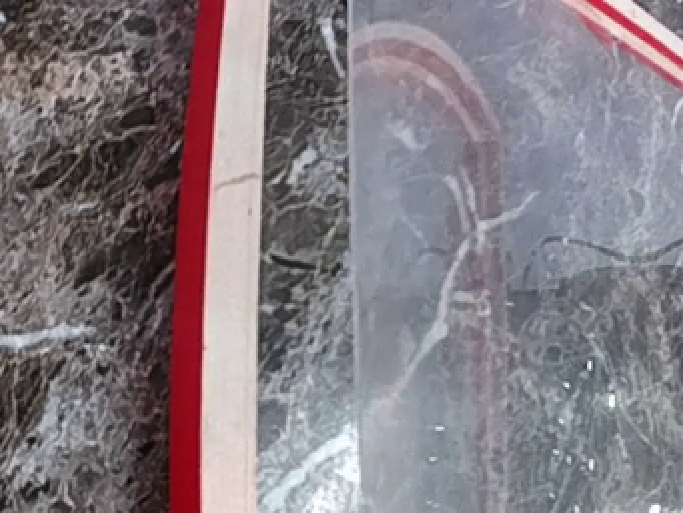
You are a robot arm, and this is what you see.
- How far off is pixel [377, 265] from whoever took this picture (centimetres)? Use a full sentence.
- From the viewpoint of this photo, pixel [377, 265] is 22.5 centimetres away.
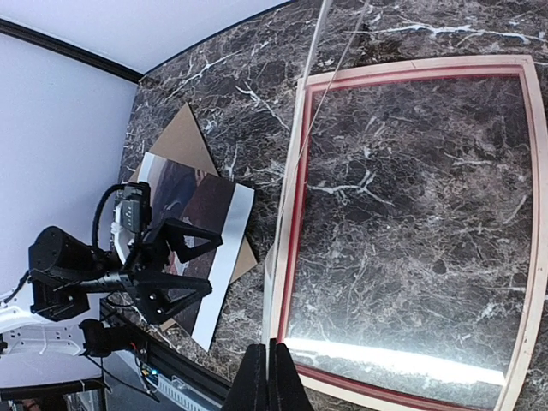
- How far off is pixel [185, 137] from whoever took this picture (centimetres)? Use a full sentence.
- From the viewpoint of this photo, pixel [185, 137] is 59.5 centimetres away.
